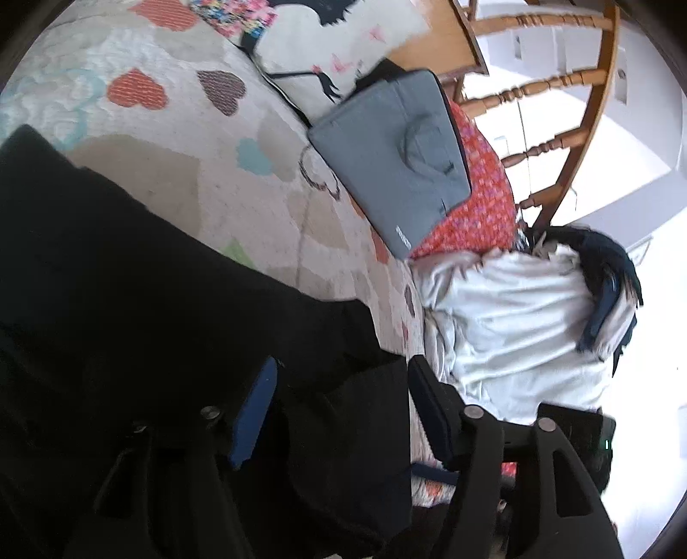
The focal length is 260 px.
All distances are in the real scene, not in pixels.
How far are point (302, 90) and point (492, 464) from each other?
45.5cm

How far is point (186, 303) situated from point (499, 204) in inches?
30.96

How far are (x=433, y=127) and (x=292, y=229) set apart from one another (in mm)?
393

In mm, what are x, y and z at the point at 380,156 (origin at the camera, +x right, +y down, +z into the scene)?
(71, -247, 443)

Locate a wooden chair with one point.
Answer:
(596, 107)

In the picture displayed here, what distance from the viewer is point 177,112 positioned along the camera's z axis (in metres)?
0.155

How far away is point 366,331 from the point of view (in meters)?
0.251

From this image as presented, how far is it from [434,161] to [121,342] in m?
0.585

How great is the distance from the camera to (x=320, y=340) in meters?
0.200

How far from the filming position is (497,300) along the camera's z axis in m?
0.685

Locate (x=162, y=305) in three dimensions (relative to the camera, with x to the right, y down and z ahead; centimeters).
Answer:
(-8.2, 0.7, 10.1)

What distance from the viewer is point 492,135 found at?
3111mm

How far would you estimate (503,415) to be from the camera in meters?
0.602

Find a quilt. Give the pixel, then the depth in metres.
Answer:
(180, 142), 0.157 metres

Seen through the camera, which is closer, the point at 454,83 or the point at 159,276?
the point at 159,276

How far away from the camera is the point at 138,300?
0.298ft

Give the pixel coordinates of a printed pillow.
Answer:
(344, 39)

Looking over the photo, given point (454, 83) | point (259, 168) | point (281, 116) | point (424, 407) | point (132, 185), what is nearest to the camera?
point (424, 407)

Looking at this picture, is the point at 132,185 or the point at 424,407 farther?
the point at 132,185

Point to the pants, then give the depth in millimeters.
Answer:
(141,292), 93 millimeters

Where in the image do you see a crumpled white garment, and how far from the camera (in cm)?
[515,327], 66.3 cm

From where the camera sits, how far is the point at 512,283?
693 millimetres
